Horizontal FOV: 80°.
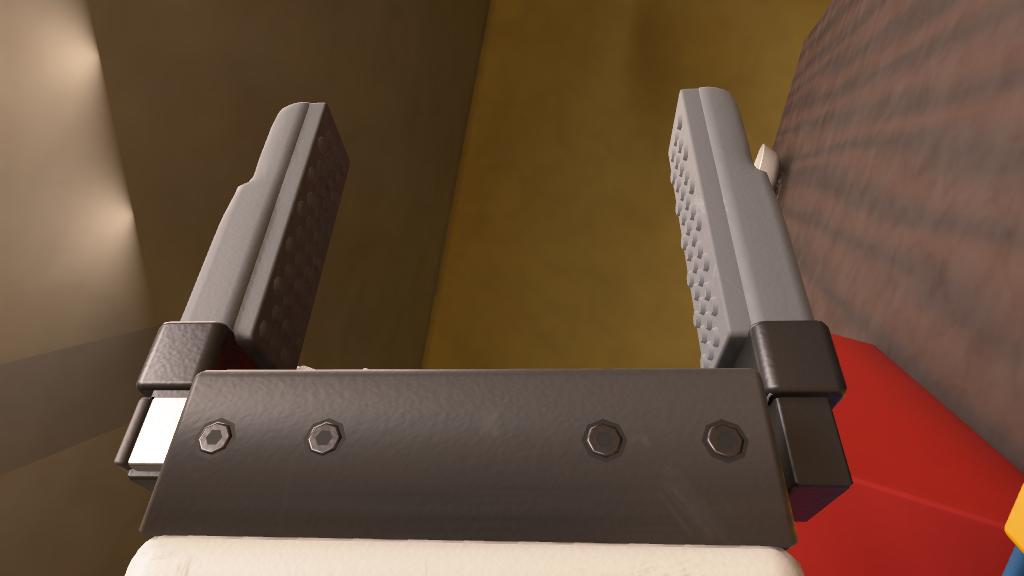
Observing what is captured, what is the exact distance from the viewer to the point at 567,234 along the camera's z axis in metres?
5.309

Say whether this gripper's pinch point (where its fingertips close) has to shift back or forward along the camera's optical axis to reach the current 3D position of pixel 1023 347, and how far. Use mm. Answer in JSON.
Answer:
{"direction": "forward", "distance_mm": 159}

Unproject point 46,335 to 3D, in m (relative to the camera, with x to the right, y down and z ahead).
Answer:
(-1.698, 0.173, 2.218)

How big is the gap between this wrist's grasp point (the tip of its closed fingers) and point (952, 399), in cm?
33.7

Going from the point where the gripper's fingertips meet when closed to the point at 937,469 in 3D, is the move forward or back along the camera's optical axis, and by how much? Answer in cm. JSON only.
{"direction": "forward", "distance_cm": 11.5}

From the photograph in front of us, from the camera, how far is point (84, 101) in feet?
6.974

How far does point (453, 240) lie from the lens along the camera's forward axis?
5.629 meters

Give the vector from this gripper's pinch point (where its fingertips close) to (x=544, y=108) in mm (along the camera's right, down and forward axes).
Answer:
(280, -1504, 5080)

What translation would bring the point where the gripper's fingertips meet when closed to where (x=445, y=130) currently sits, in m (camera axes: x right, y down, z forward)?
(-0.548, -1.269, 4.898)

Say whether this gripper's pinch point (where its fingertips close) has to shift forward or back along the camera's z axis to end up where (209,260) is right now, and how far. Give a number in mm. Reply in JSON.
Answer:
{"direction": "back", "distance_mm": 27}

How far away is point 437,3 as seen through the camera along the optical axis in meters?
4.335

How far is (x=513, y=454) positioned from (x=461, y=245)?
558.1cm

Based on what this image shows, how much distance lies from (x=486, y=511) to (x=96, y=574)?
137.67 inches

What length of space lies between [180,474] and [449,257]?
18.478 ft

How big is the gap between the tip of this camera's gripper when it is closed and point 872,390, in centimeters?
30.8

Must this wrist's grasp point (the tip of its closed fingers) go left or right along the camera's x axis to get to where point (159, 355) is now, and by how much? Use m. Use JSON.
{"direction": "left", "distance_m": 0.048}

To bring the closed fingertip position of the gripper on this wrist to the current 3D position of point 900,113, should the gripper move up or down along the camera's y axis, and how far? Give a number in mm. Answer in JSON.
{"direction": "up", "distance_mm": 134}

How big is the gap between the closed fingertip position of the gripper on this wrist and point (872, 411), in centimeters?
26.7

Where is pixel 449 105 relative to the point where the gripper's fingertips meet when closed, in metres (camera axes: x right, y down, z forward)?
(-0.509, -1.459, 4.845)

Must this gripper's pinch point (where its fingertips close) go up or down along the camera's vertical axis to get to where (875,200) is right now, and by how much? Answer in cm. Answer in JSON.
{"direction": "up", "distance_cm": 5.1}
